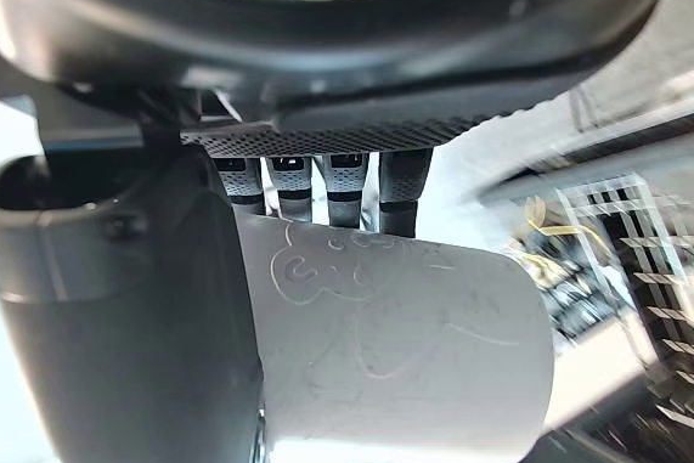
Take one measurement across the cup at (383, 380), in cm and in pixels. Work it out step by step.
Actual span: about 5.4 cm
Edges: (372, 457), (405, 239)
Span in pixels = sqrt((405 - 372)^2 + (457 - 239)^2) = 220 px
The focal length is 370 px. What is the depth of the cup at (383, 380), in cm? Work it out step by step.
Depth = focal length * actual span / span in pixels = 370 * 5.4 / 220 = 9.1 cm
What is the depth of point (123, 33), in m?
0.041
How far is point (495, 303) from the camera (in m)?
0.094
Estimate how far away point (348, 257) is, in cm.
9.4
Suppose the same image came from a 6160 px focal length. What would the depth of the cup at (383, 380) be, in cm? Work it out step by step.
Depth = focal length * actual span / span in pixels = 6160 * 5.4 / 220 = 151.2 cm
